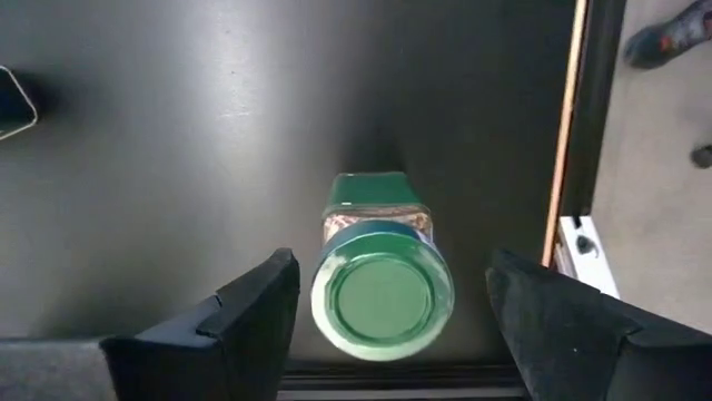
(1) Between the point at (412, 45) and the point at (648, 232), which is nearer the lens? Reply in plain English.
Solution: Going with the point at (412, 45).
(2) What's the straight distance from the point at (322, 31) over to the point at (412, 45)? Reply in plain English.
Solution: 0.048 m or so.
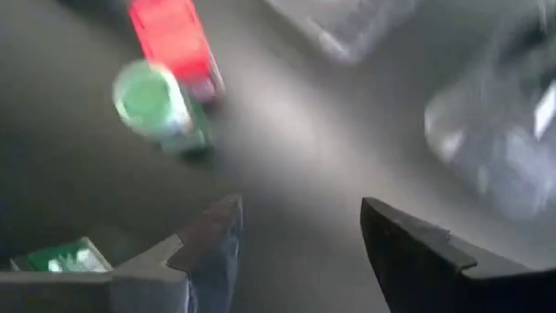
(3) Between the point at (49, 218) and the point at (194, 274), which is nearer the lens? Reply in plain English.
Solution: Going with the point at (194, 274).
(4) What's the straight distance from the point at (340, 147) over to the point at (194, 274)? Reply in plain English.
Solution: 0.277 m or so.
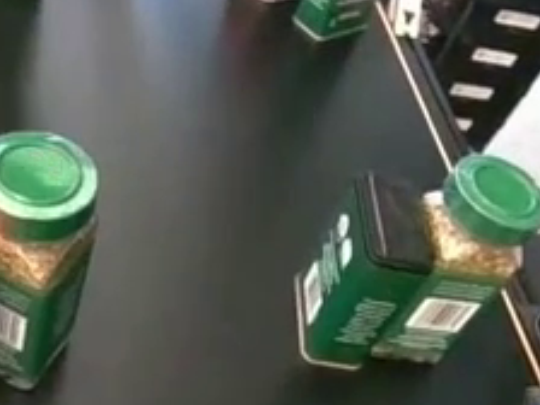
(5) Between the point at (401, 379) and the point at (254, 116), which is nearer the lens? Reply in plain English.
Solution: Going with the point at (401, 379).
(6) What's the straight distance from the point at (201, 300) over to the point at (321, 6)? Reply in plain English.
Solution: 0.280 m or so.
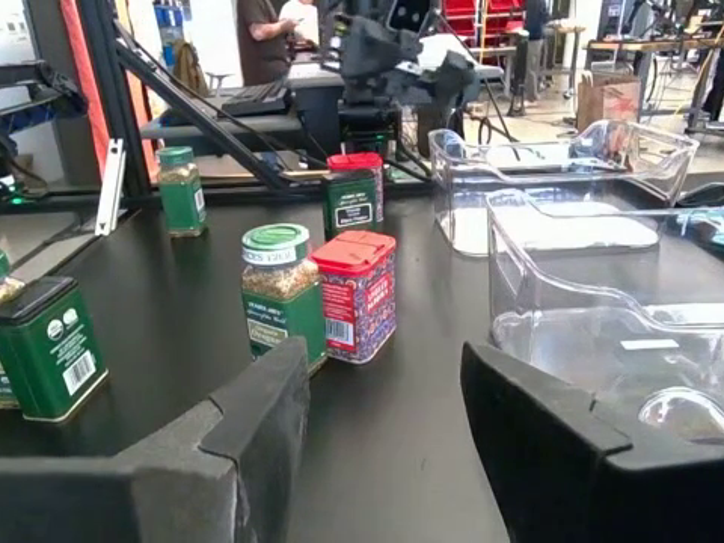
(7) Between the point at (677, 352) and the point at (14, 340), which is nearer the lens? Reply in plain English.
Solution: Going with the point at (14, 340).
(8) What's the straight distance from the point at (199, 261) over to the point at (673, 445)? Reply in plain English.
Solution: 0.570 m or so.
